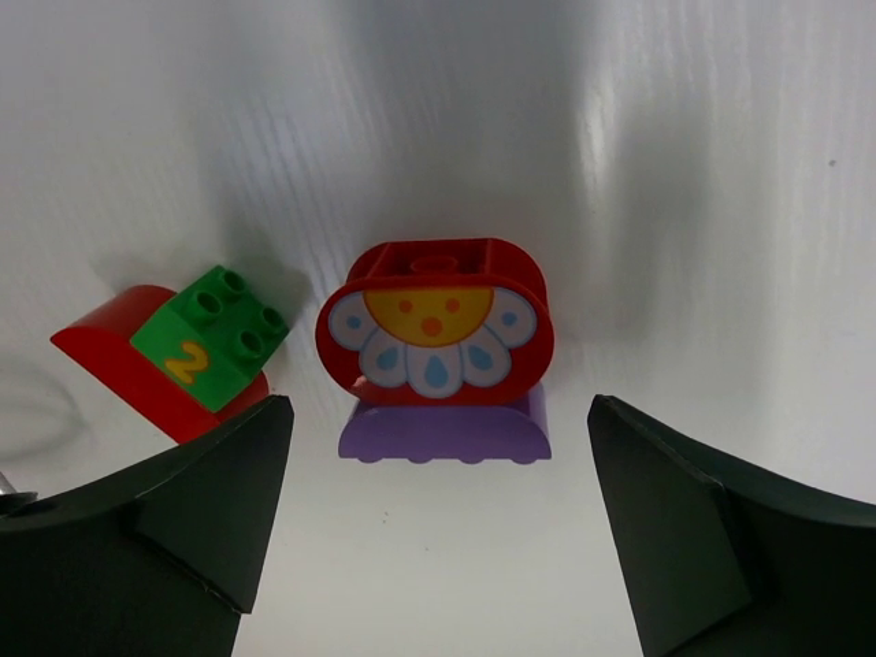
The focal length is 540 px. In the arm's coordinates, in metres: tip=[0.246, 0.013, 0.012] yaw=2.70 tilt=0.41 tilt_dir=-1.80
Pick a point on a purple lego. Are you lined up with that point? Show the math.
Purple lego: at (418, 434)
Spot straight below the gripper: (438, 410)
Offset right in the picture ~ -0.006 m
Offset up in the picture ~ -0.009 m
Picture right, in the arm's axes = (cos(yaw), sin(yaw)) = (cos(2.70), sin(2.70)) = (-0.904, 0.427)
Picture up, in the arm's axes = (-sin(yaw), cos(yaw)) = (-0.427, -0.904)
Move = offset right * picture right + offset up * picture up = -0.006 * (-0.904, 0.427) + (-0.009) * (-0.427, -0.904) = (0.009, 0.006) m
New position = tip + move = (0.246, 0.013) + (0.009, 0.006) = (0.255, 0.019) m
Distance to move = sqrt(0.009**2 + 0.006**2) = 0.011 m
Lined up (within 0.02 m)? 0.011 < 0.02, so yes
